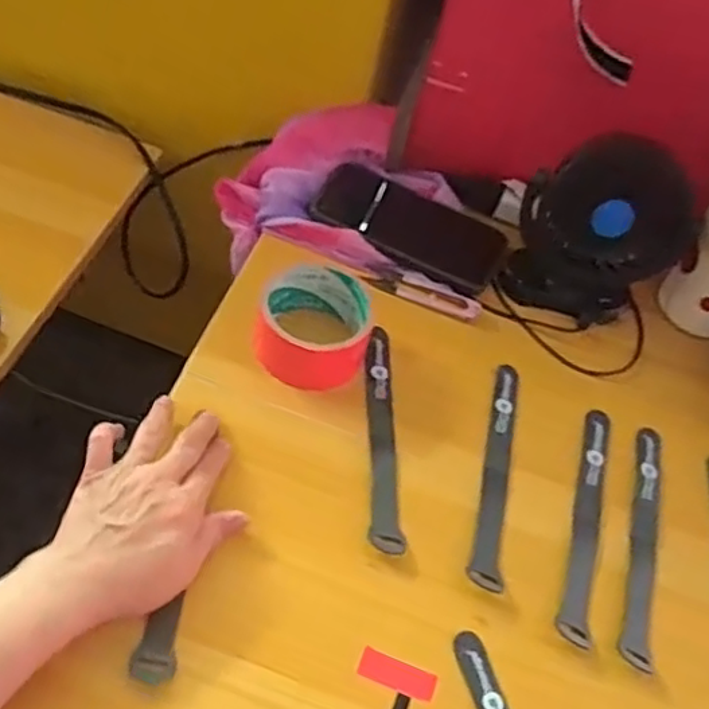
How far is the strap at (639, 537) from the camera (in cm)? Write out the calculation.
Edges: (647, 428), (635, 669)
True span ≈ 17.0 cm
Span in pixels = sqrt((647 - 635)^2 + (669 - 428)^2) = 241 px
Focal length ≈ 750 px
Distance = focal length * true span / span in pixels = 750 * 17.0 / 241 = 52.9 cm
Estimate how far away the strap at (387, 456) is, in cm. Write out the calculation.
Edges: (381, 328), (387, 556)
True span ≈ 16.7 cm
Span in pixels = sqrt((387 - 381)^2 + (556 - 328)^2) = 228 px
Distance = focal length * true span / span in pixels = 750 * 16.7 / 228 = 54.9 cm
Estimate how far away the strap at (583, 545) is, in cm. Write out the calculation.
Edges: (593, 411), (573, 645)
True span ≈ 16.7 cm
Span in pixels = sqrt((593 - 573)^2 + (645 - 411)^2) = 235 px
Distance = focal length * true span / span in pixels = 750 * 16.7 / 235 = 53.3 cm
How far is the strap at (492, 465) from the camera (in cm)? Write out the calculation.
Edges: (502, 364), (485, 591)
True span ≈ 16.5 cm
Span in pixels = sqrt((502 - 485)^2 + (591 - 364)^2) = 228 px
Distance = focal length * true span / span in pixels = 750 * 16.5 / 228 = 54.3 cm
